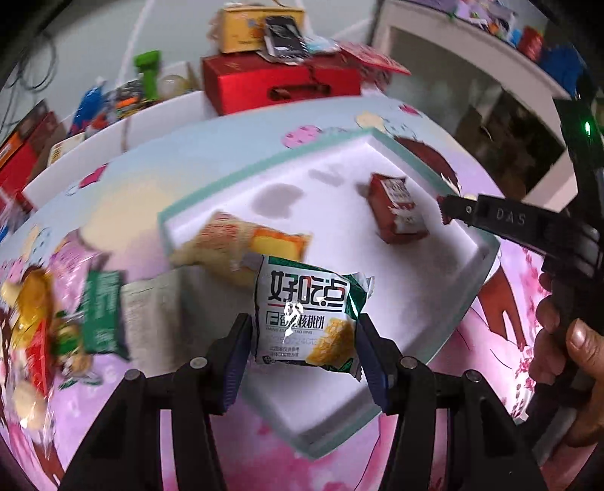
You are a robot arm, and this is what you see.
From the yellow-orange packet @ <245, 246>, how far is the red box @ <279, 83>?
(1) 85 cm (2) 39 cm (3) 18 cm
(2) 39 cm
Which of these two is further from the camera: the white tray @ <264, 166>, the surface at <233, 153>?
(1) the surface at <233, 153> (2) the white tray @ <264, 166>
(1) the surface at <233, 153>
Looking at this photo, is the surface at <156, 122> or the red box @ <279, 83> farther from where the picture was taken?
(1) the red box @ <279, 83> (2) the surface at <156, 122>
(1) the red box @ <279, 83>
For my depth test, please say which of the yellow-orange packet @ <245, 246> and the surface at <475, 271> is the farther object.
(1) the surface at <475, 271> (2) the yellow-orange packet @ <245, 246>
(1) the surface at <475, 271>
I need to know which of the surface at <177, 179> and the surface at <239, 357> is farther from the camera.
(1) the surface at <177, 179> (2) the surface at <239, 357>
(1) the surface at <177, 179>
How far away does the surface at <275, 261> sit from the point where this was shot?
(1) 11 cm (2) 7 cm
(1) 11 cm
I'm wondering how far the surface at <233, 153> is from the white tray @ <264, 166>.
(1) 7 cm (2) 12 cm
(1) 7 cm
